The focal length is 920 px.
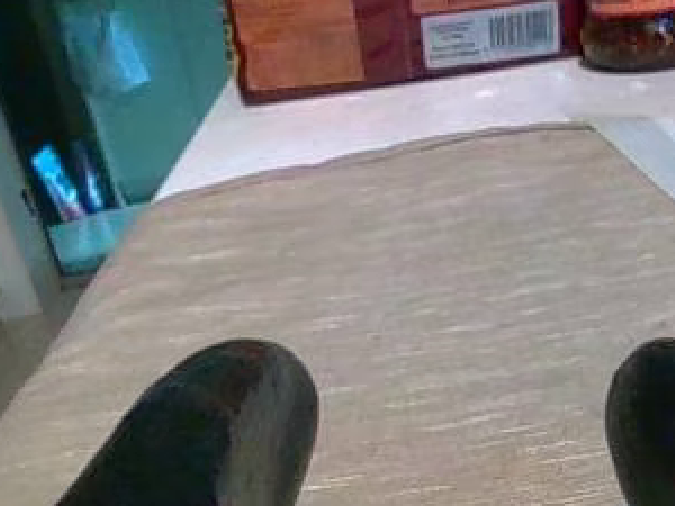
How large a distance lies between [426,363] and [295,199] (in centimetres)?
13.2

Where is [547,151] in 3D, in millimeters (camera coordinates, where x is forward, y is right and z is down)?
(310, 73, -35)

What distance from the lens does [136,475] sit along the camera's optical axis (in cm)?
7.4

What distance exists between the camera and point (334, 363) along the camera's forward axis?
206 millimetres

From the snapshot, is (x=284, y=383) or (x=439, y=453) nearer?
(x=284, y=383)

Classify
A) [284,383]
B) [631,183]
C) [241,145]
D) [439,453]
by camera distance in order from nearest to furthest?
[284,383] < [439,453] < [631,183] < [241,145]

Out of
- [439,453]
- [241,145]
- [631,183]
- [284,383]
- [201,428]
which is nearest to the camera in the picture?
[201,428]

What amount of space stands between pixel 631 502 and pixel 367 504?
0.187 ft

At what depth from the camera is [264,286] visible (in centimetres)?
25.6

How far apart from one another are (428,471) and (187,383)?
82 mm

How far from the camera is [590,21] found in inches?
15.63

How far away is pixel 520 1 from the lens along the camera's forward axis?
16.72 inches

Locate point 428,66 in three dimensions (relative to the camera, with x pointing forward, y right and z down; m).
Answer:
(0.445, 0.045, -0.092)

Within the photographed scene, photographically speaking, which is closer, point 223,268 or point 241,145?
point 223,268

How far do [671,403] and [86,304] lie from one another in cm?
20.9

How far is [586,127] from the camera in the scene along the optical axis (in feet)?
1.06

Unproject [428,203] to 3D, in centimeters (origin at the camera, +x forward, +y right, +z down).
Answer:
(28.7, 2.9, -1.6)

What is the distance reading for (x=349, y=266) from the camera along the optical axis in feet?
0.84

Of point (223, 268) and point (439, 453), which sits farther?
point (223, 268)

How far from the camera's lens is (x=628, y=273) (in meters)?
0.22

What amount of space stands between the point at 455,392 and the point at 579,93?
233mm

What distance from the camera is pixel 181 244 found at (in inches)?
11.86

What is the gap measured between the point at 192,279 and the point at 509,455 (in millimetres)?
135
